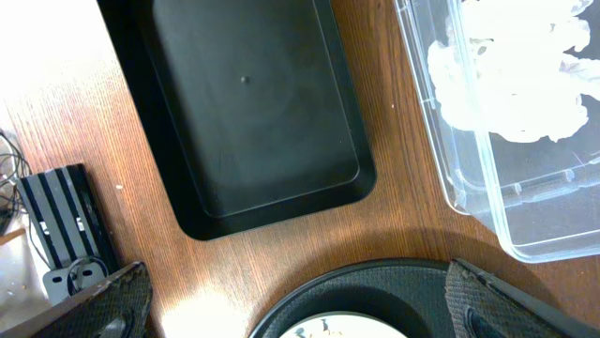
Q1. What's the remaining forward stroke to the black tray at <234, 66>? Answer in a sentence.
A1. The forward offset of the black tray at <234, 66> from the gripper's fingertips along the tool axis is 238 millimetres.

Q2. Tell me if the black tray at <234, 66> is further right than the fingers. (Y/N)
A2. N

